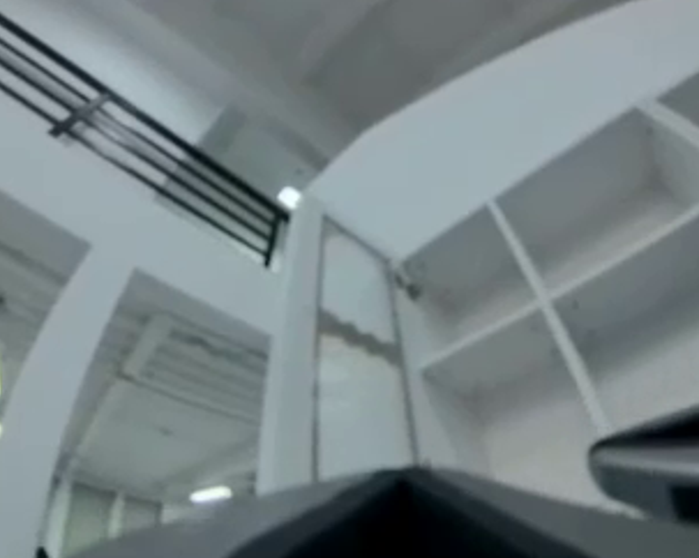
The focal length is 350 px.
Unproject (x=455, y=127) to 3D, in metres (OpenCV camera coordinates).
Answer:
(0.495, -0.737, 1.558)

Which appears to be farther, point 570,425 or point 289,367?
point 570,425

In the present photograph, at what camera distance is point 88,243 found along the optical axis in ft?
4.530

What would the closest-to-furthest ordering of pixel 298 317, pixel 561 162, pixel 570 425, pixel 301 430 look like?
1. pixel 301 430
2. pixel 298 317
3. pixel 570 425
4. pixel 561 162

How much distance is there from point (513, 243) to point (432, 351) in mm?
287

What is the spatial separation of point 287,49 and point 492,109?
384.4 centimetres

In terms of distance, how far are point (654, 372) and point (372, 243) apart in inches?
26.58

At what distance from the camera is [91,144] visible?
6.035 ft

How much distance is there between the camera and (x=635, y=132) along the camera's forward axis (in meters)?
0.597

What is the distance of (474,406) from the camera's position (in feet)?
2.470

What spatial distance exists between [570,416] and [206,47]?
4246mm

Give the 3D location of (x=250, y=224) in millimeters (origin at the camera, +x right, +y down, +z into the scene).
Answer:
(-708, -387, 2467)

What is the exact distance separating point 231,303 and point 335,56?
13.027ft

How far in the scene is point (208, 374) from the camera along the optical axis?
99.46 inches

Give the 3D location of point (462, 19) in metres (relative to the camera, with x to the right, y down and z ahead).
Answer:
(1.380, -3.451, 3.855)

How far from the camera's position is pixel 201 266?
177.6 cm

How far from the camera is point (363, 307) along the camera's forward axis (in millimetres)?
652

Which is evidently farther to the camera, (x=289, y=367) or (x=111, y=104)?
(x=111, y=104)

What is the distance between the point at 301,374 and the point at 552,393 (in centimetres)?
56.4

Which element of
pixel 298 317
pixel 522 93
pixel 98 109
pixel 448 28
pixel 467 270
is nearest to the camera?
pixel 298 317

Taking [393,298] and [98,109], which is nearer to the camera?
[393,298]

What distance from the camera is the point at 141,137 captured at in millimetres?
2099

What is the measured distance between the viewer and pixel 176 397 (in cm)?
272.5
